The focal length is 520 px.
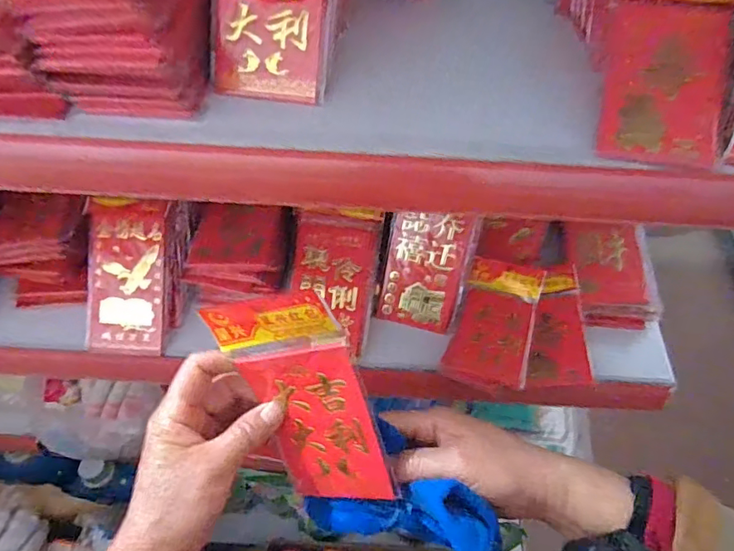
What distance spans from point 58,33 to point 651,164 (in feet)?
1.297

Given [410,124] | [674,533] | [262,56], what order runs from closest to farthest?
[674,533] → [262,56] → [410,124]

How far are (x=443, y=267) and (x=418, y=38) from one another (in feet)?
0.806

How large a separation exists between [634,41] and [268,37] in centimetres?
25.6

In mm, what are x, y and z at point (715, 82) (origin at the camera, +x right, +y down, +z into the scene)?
(241, -131, 367)

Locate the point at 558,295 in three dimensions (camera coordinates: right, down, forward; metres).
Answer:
(0.228, 0.026, 0.612)

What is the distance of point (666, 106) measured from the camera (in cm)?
36.5

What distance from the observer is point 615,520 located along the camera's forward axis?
31.7cm

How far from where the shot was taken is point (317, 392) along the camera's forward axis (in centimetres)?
32.8

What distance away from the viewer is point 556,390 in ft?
1.785

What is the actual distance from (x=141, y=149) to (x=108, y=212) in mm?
198

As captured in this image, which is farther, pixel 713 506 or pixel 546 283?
pixel 546 283

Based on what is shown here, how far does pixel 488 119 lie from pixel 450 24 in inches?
4.41

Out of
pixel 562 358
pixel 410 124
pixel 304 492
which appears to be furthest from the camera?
pixel 410 124

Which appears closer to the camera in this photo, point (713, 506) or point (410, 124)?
point (713, 506)

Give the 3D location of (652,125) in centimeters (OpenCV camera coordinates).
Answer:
(19.7, -10.1, 36.4)

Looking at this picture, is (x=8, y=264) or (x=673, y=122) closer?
(x=673, y=122)

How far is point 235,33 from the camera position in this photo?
40.0 cm

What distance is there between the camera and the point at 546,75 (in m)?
0.584

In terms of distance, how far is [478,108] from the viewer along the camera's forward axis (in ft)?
2.045

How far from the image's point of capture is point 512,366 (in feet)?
1.843

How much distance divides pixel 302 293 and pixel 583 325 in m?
0.324

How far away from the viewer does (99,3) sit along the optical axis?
346 mm
